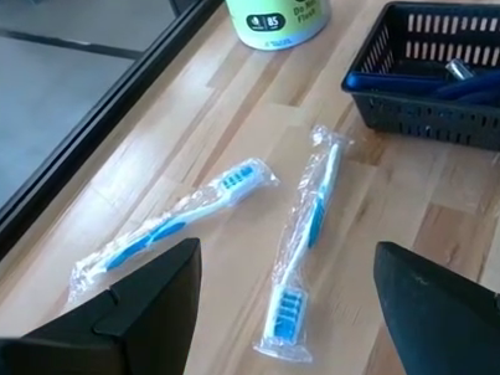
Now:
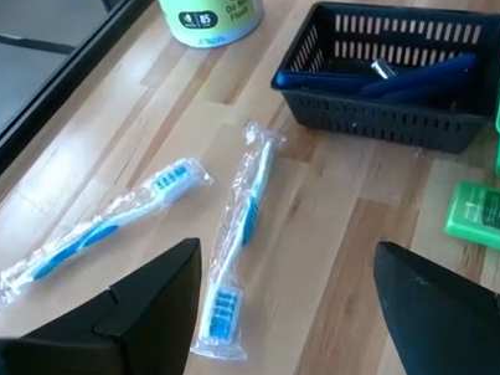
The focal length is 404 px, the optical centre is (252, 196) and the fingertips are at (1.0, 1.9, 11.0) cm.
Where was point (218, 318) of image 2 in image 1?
[283, 319]
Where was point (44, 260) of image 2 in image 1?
[115, 252]
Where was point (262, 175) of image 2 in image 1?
[329, 178]
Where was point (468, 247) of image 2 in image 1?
out of view
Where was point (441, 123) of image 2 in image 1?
out of view
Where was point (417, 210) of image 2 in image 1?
[495, 218]
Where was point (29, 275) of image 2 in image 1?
[102, 266]
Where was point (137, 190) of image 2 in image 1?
[204, 189]
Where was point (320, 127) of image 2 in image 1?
[390, 130]
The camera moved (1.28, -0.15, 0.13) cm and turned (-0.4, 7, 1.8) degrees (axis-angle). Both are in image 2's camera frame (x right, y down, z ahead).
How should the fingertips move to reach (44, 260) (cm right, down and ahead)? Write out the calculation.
Same point in image 1: (115, 252)
Lens distortion: small, but the point shifts too little to triangulate reliably
Depth by eye ≈ 30.3 cm
Right of the camera ≈ -15.8 cm
Down from the camera ≈ 4.9 cm
Offset = (right, down, depth) − fingertips = (-15.8, 4.9, 30.3) − (1.0, 1.9, 11.0) = (-16.8, 3.0, 19.3) cm
Between the fingers? no
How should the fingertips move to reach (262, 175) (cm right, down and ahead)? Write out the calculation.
Same point in image 1: (329, 178)
Lens distortion: small
Corrected for the turn = (329, 178) rotated by (0.4, -7, -1.8) degrees = (278, 174)
Shift in x = 278 − 262 = 16 px
Pixels from centre = 278 − 252 = 26 px
Depth = (focal length × move right − pixels from centre × move ahead) / shift = (404 × 1.28 − 26 × 0.13) / 16 = (517.12 − 3.38) / 16 = 513.74 / 16 = 32.1 cm
Right of the camera = (x − centre x) × depth / focal length = (262 − 252) × 32.1 / 404 = 0.8 cm
Down from the camera = (y − centre y) × depth / focal length = (175 − 196) × 32.1 / 404 = -1.7 cm
Offset = (right, down, depth) − fingertips = (0.8, -1.7, 32.1) − (1.0, 1.9, 11.0) = (-0.2, -3.6, 21.1) cm
Between the fingers? no
